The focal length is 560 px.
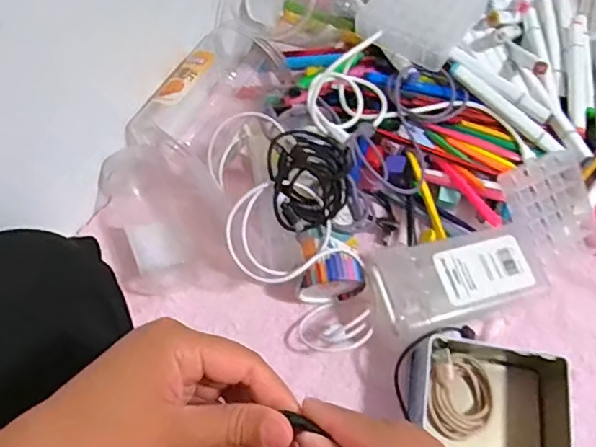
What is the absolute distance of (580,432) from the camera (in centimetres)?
49.5

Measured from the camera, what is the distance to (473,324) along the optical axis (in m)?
0.530

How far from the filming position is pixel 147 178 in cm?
58.4

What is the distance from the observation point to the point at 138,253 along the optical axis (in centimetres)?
53.3

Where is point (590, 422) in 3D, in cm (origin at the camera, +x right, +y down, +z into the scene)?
(26.0, 17.7, 49.8)

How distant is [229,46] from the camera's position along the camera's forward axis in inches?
24.81

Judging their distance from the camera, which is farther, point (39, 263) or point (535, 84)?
point (535, 84)

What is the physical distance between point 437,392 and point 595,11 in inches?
20.58

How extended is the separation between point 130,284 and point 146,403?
0.305 m

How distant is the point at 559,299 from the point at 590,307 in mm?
31

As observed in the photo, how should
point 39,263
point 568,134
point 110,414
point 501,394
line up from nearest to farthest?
point 110,414 → point 39,263 → point 501,394 → point 568,134

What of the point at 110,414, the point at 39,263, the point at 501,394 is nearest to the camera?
the point at 110,414

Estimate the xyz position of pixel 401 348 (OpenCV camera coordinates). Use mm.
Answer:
(87, 106, 475)

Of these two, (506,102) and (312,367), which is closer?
(312,367)

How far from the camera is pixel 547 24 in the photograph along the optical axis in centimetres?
67.0

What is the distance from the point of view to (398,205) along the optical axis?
57.8 cm

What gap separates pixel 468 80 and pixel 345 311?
276mm

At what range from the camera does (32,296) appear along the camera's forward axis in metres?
0.451

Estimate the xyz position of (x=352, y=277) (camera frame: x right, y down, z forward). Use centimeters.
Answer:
(4.8, 4.8, 49.5)

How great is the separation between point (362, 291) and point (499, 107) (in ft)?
0.805

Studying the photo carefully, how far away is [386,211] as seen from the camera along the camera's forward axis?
58.3 cm

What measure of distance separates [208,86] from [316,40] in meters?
0.131

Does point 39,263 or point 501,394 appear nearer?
point 39,263
